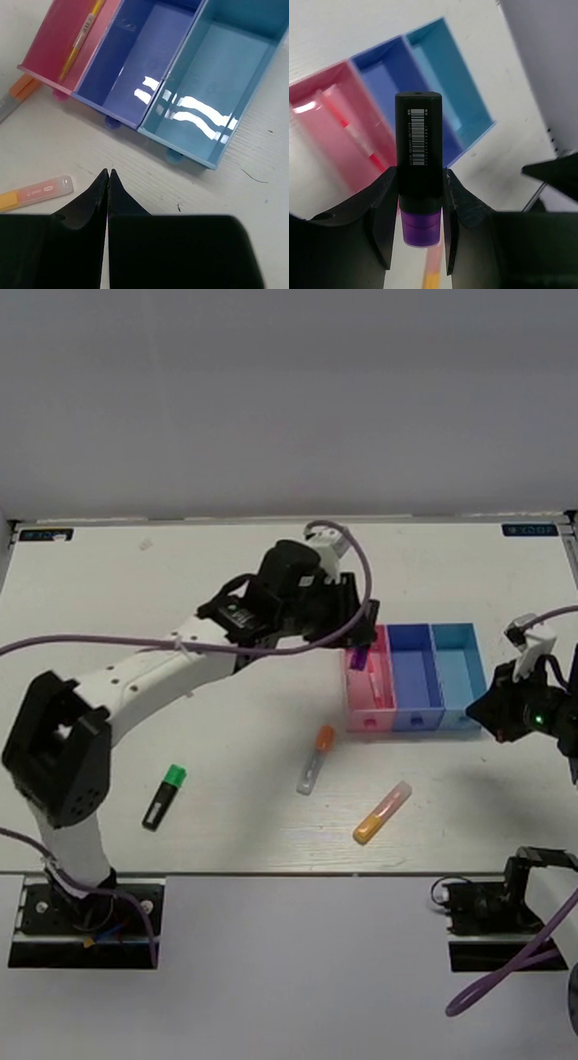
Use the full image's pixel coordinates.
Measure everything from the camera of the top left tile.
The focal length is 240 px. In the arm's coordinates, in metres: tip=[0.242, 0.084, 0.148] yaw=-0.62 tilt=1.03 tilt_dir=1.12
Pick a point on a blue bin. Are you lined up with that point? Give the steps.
Blue bin: pixel (130, 60)
Spot straight below the gripper: (142, 175)
Offset right in the image ≈ -0.014 m
Offset up in the image ≈ 0.141 m
Image right, in the arm's axes = (cos(yaw), sin(yaw)) = (cos(-0.62), sin(-0.62)) = (0.814, -0.581)
Image up, in the arm's axes = (-sin(yaw), cos(yaw)) = (0.581, 0.814)
Move = offset right × image right + offset up × image up = -0.014 × (0.814, -0.581) + 0.141 × (0.581, 0.814) = (0.071, 0.123) m
Goal = tip + move = (0.242, 0.084) + (0.071, 0.123) = (0.313, 0.207) m
Distance to move = √(0.071² + 0.123²) = 0.142 m
Lined up (within 0.02 m)? 0.142 ≥ 0.02, so no
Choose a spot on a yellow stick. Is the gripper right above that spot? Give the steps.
Yellow stick: pixel (81, 36)
Spot straight below the gripper: (142, 175)
Offset right in the image ≈ -0.078 m
Offset up in the image ≈ 0.179 m
Image right, in the arm's axes = (cos(yaw), sin(yaw)) = (cos(-0.62), sin(-0.62)) = (0.814, -0.581)
Image up, in the arm's axes = (-sin(yaw), cos(yaw)) = (0.581, 0.814)
Move = offset right × image right + offset up × image up = -0.078 × (0.814, -0.581) + 0.179 × (0.581, 0.814) = (0.041, 0.191) m
Goal = tip + move = (0.242, 0.084) + (0.041, 0.191) = (0.283, 0.275) m
Distance to move = √(0.041² + 0.191²) = 0.195 m
Lined up (within 0.02 m)? 0.195 ≥ 0.02, so no
